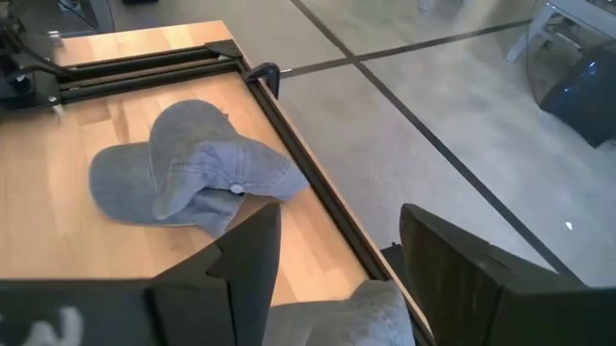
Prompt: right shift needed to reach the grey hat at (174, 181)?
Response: No

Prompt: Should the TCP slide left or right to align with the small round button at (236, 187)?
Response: Left

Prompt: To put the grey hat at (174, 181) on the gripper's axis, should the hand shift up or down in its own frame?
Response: Down

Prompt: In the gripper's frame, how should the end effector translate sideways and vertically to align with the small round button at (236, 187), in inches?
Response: Left 4.1 inches; down 4.2 inches

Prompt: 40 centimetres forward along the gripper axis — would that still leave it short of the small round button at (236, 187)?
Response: No

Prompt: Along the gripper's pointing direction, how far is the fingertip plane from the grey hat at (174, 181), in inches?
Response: 9.1 inches

